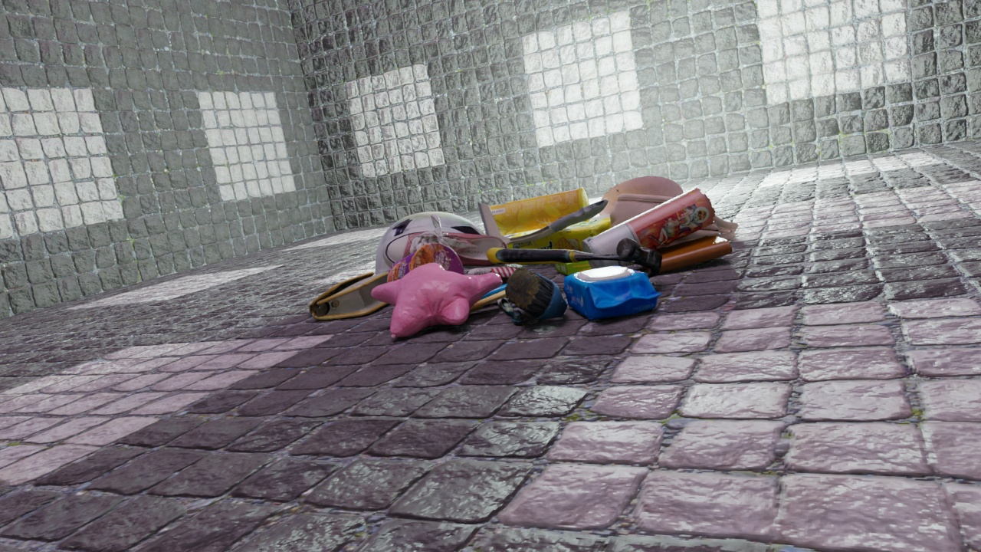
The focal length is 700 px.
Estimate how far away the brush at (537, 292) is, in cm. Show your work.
Opposite edges: (499, 304), (567, 305)
Actual size across the view ≈ 9.3 cm
Apparent size = sqrt((567 - 499)^2 + (305 - 304)^2) = 68 px
Distance = focal length * actual size / apparent size = 700 * 9.3 / 68 = 95.7 cm
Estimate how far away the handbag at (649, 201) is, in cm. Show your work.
Opposite edges: (618, 194), (733, 238)
Actual size across the view ≈ 23.6 cm
Apparent size = sqrt((733 - 618)^2 + (238 - 194)^2) = 123 px
Distance = focal length * actual size / apparent size = 700 * 23.6 / 123 = 134.3 cm
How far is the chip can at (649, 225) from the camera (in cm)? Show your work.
Opposite edges: (591, 252), (708, 197)
Actual size across the view ≈ 21.7 cm
Apparent size = sqrt((708 - 591)^2 + (252 - 197)^2) = 129 px
Distance = focal length * actual size / apparent size = 700 * 21.7 / 129 = 117.8 cm
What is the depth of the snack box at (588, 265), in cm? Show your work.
Opposite edges: (555, 269), (627, 263)
Actual size across the view ≈ 13.3 cm
Apparent size = sqrt((627 - 555)^2 + (269 - 263)^2) = 72 px
Distance = focal length * actual size / apparent size = 700 * 13.3 / 72 = 129.3 cm
